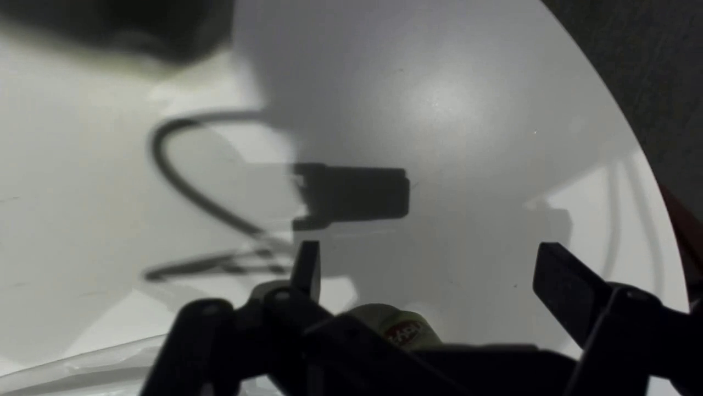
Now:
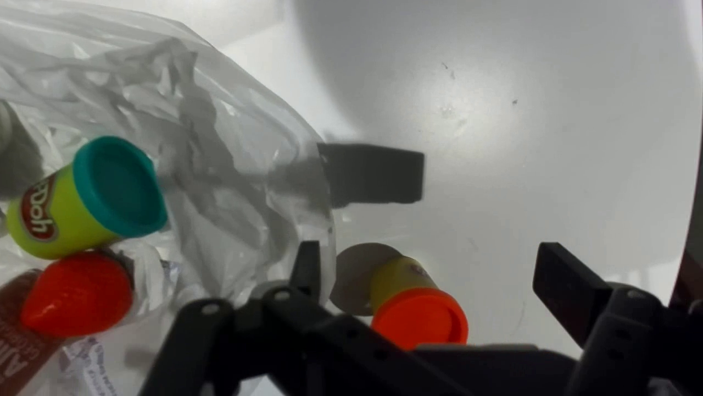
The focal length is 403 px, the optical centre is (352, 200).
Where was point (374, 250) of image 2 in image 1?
out of view
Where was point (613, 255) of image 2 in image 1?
hidden
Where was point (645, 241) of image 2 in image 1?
hidden
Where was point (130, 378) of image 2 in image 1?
out of view
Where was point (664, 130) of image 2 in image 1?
[640, 267]
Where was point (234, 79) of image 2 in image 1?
hidden
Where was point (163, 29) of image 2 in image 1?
hidden
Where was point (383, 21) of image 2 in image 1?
[387, 271]
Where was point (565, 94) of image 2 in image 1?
hidden
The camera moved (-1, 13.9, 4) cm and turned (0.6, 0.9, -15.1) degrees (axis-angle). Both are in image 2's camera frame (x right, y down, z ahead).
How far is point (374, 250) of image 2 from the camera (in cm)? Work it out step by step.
In image 1: out of view, so can't triangulate
Depth by eye ≈ 24.8 cm
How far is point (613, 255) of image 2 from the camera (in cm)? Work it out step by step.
In image 1: hidden, so can't triangulate
Depth by eye ≈ 26.6 cm
